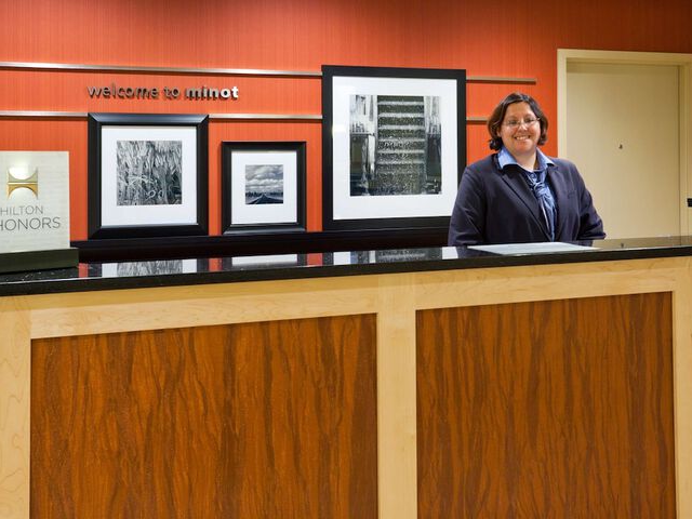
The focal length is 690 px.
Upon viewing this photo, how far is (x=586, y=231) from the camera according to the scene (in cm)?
242

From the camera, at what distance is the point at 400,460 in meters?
1.43

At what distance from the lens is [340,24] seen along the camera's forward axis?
10.9 feet

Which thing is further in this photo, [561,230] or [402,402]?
[561,230]

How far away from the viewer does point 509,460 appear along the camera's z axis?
4.97 ft

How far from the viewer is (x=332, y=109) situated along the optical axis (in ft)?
10.8

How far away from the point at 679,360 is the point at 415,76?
2.14m

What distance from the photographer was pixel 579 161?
12.8 feet

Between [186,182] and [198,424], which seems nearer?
[198,424]

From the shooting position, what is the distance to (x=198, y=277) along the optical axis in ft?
4.21

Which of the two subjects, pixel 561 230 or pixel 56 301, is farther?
pixel 561 230

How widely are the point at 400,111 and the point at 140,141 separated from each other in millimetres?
1242

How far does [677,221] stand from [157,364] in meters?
3.61

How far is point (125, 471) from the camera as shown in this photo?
4.16 ft

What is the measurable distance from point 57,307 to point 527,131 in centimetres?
164

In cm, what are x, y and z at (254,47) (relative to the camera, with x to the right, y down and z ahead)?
(-42, -98, 319)

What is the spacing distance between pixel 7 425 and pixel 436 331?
832mm

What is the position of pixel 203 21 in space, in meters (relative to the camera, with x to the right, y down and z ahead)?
(-0.64, -1.08, 3.12)

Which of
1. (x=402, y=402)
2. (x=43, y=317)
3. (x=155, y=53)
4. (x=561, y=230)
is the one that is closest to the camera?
(x=43, y=317)

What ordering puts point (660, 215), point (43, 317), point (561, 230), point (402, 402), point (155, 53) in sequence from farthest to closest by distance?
point (660, 215), point (155, 53), point (561, 230), point (402, 402), point (43, 317)

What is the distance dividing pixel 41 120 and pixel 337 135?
131 centimetres

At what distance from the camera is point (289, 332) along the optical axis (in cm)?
136

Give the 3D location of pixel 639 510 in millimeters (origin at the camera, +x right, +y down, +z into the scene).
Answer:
(683, 585, 1623)
